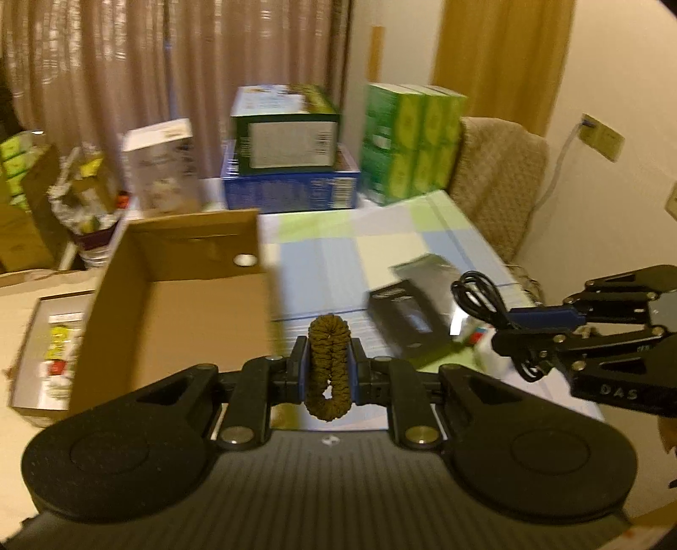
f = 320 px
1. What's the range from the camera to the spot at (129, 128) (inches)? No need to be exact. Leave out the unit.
50
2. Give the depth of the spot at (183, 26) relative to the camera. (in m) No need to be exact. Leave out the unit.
0.99
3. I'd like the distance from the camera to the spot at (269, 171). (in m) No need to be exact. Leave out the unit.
0.58
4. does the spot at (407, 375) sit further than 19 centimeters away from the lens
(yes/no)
no
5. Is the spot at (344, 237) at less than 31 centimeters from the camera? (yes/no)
no
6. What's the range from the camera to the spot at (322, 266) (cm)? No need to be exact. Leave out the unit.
55
